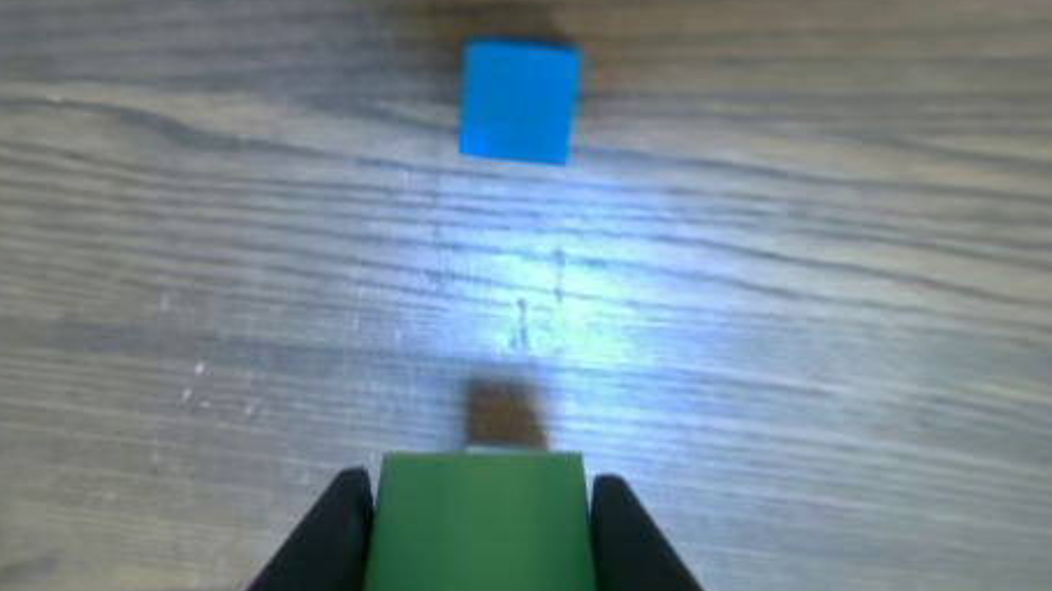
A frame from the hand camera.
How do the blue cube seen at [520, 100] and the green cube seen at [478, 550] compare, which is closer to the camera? The green cube
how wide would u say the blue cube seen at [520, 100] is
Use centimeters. Around 2.7 cm
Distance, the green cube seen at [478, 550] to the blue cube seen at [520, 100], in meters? Around 0.121 m
